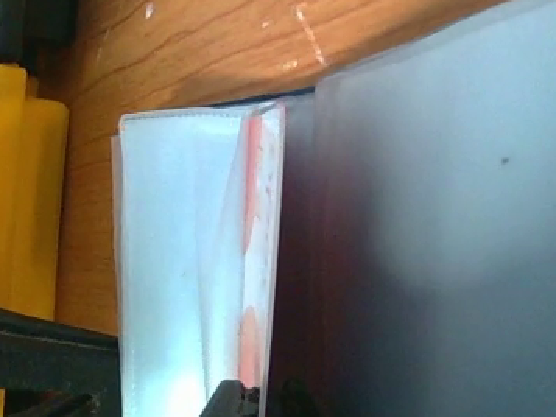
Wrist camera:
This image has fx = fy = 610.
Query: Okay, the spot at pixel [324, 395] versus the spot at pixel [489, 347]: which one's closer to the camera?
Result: Looks like the spot at pixel [489, 347].
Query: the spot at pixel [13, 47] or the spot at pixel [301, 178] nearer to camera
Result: Should be the spot at pixel [301, 178].
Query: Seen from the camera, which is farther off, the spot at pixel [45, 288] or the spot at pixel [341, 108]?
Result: The spot at pixel [45, 288] is further away.
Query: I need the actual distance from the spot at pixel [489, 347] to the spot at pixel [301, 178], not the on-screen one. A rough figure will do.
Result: Roughly 5 centimetres.
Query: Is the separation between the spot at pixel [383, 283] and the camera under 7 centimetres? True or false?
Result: false
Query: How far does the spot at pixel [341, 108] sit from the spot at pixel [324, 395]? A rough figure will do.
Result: Approximately 5 centimetres.
